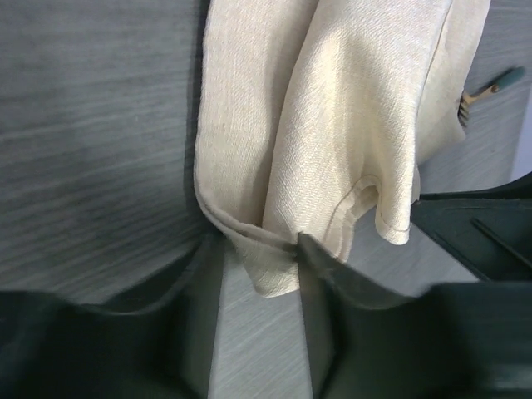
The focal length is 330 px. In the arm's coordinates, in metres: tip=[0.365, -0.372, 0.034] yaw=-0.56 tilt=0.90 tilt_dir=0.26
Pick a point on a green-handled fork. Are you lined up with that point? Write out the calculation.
Green-handled fork: at (490, 87)
Where the gripper would land if lowered straight down: (259, 241)
Gap right in the image ≈ 0.307 m
Gap up in the image ≈ 0.083 m
Image right, in the arm's axes = (cos(yaw), sin(yaw)) = (cos(-0.56), sin(-0.56)) = (0.847, -0.531)
Image up, in the arm's axes = (-sin(yaw), cos(yaw)) = (0.531, 0.847)
Move = gap right × image right + gap up × image up = 0.307 × (0.847, -0.531) + 0.083 × (0.531, 0.847) = (0.304, -0.093) m
Goal = tip + move = (0.365, -0.372) + (0.304, -0.093) = (0.669, -0.465) m
Distance to move = √(0.304² + (-0.093)²) = 0.318 m
Lined up (within 0.02 m)? 0.318 ≥ 0.02, so no
